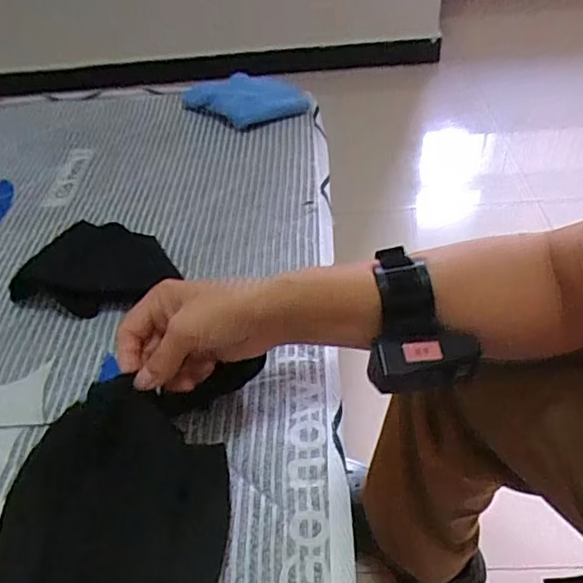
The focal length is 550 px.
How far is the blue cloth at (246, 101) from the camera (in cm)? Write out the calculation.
Opposite edges: (182, 95), (311, 106)
Real span: about 17.7 cm
Apparent span = sqrt((311 - 182)^2 + (106 - 95)^2) = 129 px
Distance = focal length * real span / apparent span = 550 * 17.7 / 129 = 75.5 cm
